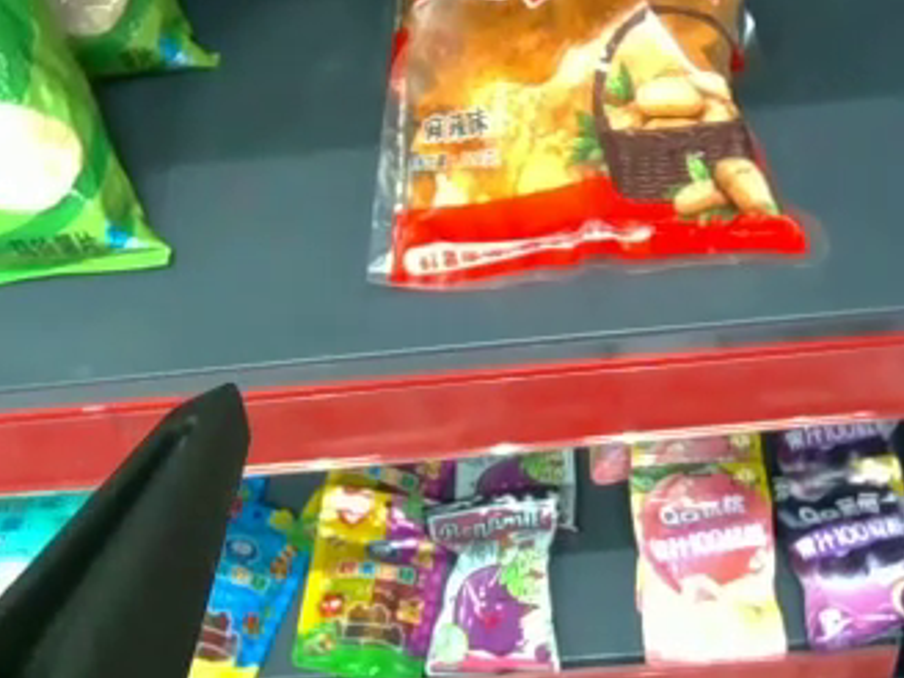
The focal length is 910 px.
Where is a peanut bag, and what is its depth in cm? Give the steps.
Position in the image: (569, 155)
Edge pixels: (387, 119), (742, 119)
Size in the image = 742 - 387 = 355 px
True size ~ 14.8 cm
Depth = focal length * true size / size in the image = 910 * 14.8 / 355 = 37.9 cm
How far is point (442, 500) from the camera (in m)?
0.771
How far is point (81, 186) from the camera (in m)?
0.385
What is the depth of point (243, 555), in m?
0.767
